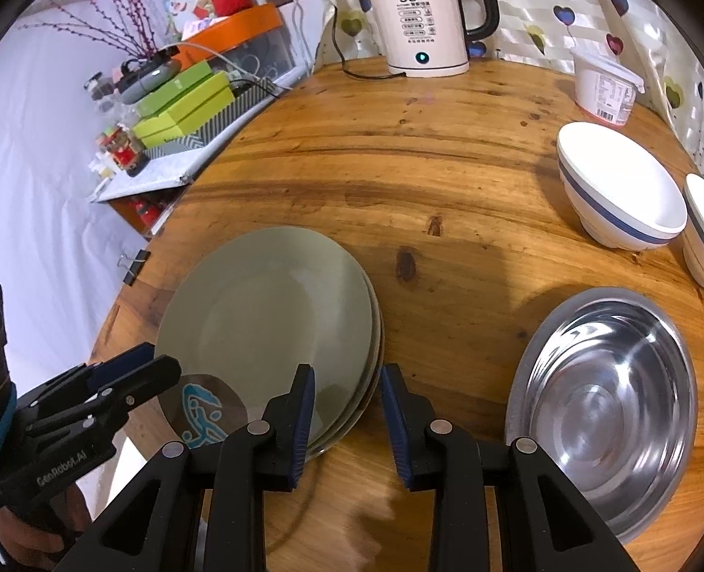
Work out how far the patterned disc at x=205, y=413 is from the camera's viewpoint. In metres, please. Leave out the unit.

0.135

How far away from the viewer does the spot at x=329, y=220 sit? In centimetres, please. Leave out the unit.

22.5

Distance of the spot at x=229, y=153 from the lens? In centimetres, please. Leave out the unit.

36.2

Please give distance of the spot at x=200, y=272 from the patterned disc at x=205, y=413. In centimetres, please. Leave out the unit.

9.8

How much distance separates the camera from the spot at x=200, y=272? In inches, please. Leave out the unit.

7.2

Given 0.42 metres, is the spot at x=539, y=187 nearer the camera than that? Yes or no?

yes

